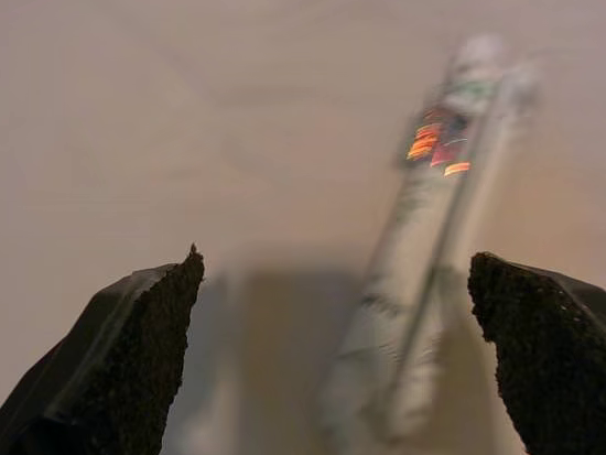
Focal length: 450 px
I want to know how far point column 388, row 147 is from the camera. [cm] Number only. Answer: 15
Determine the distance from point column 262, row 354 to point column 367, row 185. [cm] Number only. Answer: 6
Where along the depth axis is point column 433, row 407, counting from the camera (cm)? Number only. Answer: 11
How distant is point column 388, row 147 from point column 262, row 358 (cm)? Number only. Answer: 8
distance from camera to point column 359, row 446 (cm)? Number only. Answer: 11
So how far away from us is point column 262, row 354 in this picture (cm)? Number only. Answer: 13
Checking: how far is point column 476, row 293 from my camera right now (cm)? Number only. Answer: 11
